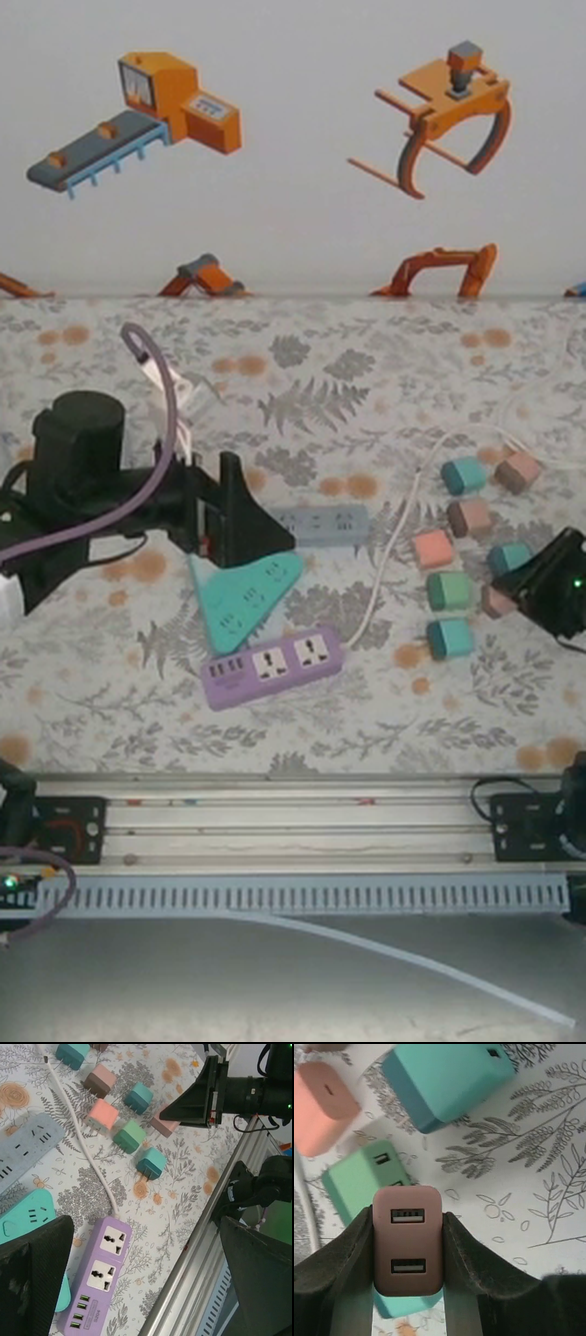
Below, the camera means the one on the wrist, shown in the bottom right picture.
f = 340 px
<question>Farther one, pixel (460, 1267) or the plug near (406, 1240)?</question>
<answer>the plug near (406, 1240)</answer>
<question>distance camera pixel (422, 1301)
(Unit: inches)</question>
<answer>7.7 inches</answer>
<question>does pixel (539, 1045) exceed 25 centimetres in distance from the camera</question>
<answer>no</answer>
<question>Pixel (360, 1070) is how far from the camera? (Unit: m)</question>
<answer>0.196 metres</answer>
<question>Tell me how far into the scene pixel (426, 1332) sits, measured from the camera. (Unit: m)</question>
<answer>0.245 metres</answer>
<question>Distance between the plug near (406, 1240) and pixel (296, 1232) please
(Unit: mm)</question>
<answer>210 millimetres</answer>
